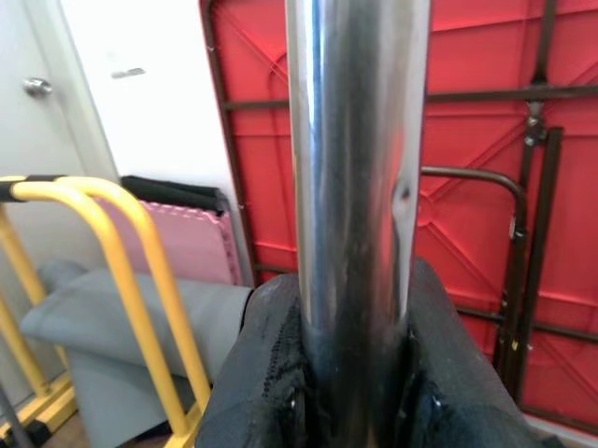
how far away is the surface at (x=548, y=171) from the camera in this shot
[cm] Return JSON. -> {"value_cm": 55.2}
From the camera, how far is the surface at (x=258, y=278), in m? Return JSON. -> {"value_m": 1.007}
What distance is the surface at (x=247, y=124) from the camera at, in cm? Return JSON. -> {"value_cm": 83.5}
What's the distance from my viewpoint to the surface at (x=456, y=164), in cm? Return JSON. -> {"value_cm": 64.5}
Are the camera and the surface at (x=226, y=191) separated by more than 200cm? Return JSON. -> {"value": false}
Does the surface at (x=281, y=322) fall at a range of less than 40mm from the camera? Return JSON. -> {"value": false}
